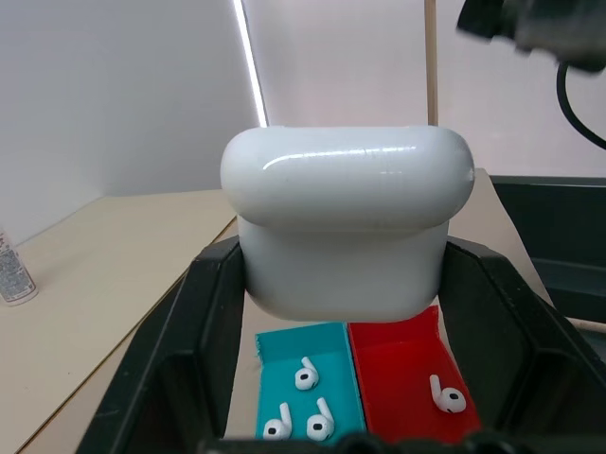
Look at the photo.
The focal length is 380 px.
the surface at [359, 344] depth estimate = 11 in.
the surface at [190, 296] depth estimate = 3 in.
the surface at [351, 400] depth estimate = 10 in.
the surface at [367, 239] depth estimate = 3 in.
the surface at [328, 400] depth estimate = 10 in.
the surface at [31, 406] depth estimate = 12 in.
